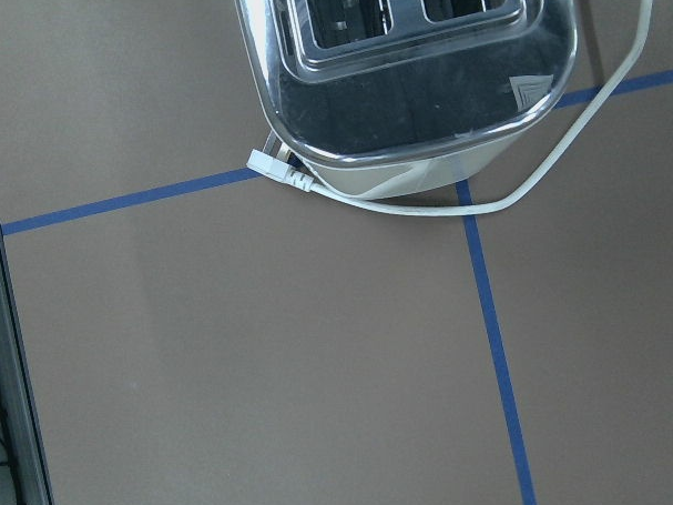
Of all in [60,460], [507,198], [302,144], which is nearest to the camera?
[302,144]

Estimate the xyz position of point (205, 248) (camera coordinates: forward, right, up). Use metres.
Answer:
(0.432, -0.110, 0.004)

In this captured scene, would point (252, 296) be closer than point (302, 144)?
No

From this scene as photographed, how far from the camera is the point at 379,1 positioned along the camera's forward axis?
0.241 metres

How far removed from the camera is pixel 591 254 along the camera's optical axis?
0.403 meters

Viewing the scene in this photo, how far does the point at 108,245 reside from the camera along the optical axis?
0.440 m

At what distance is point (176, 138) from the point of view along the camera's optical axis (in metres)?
0.434

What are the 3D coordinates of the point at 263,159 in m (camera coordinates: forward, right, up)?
(0.402, -0.057, 0.073)

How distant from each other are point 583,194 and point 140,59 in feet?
1.250

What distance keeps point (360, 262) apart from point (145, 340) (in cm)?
19.4

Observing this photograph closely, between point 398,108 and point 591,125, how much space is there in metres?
0.242

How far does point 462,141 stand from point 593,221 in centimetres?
22.1

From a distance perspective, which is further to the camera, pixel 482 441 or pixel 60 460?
pixel 60 460

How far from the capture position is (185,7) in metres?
0.433

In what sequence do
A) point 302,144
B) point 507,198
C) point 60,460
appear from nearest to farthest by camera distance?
1. point 302,144
2. point 507,198
3. point 60,460

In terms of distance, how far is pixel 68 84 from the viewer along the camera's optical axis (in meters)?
0.443

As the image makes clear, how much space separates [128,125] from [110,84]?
1.53 inches

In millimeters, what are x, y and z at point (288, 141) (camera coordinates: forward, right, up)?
(246, -23, 53)

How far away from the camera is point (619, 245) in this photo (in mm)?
401

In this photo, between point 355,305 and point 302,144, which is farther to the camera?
point 355,305

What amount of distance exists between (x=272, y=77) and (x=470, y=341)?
0.267 m

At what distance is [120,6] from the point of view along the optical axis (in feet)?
1.441

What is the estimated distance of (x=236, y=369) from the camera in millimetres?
429
